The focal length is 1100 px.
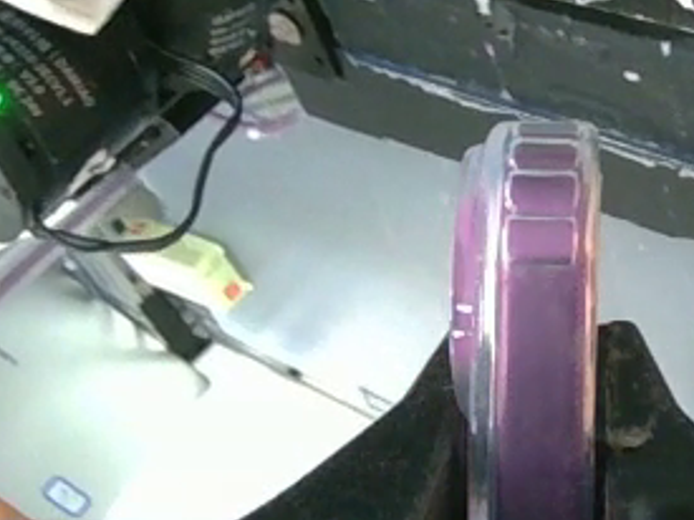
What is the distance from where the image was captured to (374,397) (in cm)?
103.0

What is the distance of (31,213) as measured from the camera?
0.291 metres

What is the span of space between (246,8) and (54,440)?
0.965 meters

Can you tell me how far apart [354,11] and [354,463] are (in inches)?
18.81

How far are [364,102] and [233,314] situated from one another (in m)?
0.532

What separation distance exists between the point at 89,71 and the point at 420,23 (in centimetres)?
25.5

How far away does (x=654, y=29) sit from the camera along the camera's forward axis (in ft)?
1.351

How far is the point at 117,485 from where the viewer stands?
1212 mm

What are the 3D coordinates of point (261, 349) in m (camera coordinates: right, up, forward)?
(-0.078, -0.088, 1.142)

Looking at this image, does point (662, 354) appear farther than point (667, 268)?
Yes

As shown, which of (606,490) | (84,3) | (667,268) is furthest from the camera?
(667,268)

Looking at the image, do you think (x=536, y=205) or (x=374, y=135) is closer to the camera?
(x=536, y=205)

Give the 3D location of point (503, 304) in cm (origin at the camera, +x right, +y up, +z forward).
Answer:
(1.4, -0.4, 9.9)

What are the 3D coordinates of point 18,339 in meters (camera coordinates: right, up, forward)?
(-0.325, -0.080, 1.238)

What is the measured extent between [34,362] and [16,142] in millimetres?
996

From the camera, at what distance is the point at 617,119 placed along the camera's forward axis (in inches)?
18.48

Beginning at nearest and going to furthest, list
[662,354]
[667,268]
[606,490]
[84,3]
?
[606,490] → [84,3] → [667,268] → [662,354]

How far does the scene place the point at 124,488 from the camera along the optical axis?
47.66 inches

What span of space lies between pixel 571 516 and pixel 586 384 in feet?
0.038

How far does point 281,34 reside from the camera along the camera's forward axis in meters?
0.599

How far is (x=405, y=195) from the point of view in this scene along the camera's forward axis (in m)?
0.665

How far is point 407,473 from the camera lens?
91mm
